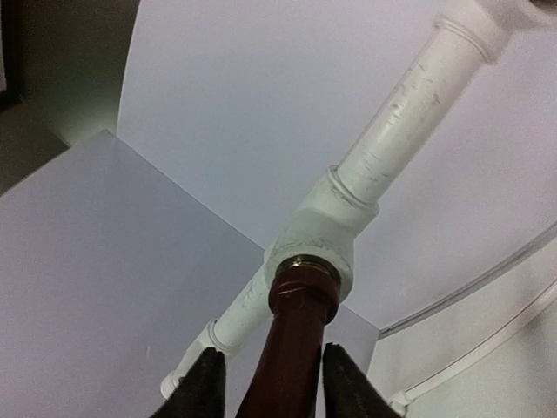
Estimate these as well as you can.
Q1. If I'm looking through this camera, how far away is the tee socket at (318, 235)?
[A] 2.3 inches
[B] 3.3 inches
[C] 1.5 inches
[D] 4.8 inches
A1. D

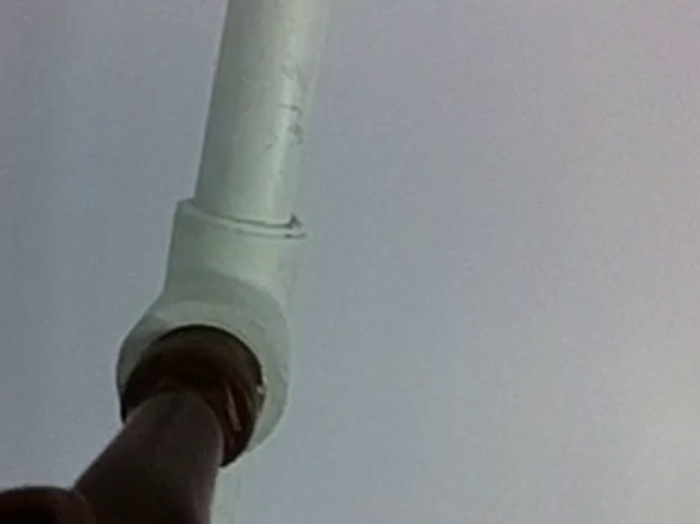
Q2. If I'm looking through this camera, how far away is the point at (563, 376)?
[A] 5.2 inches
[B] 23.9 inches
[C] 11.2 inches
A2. B

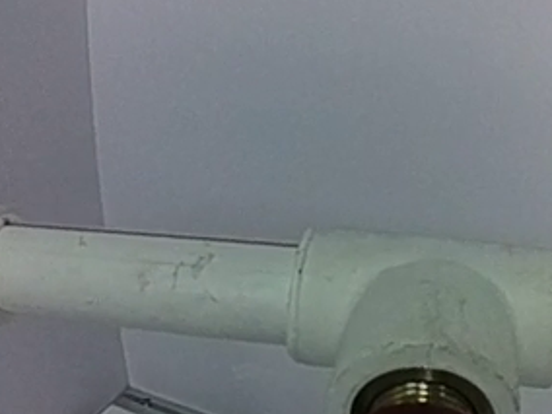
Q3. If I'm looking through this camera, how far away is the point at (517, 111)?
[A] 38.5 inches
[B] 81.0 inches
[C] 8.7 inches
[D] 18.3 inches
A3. D

